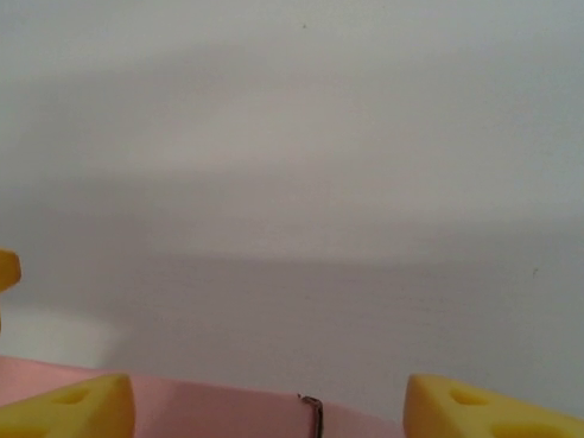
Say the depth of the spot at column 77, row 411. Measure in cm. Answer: From the viewpoint of this photo, the spot at column 77, row 411 is 7.2 centimeters away.
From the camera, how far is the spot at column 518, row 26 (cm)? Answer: Seen from the camera, the spot at column 518, row 26 lies at a depth of 23.3 centimeters.
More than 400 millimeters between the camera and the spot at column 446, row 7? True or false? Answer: False.
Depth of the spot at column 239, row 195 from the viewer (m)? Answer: From the viewpoint of this photo, the spot at column 239, row 195 is 0.247 meters away.
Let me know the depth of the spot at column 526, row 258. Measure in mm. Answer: Measured from the camera, the spot at column 526, row 258 is 181 millimeters away.
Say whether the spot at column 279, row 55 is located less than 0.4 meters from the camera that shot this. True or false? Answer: True.
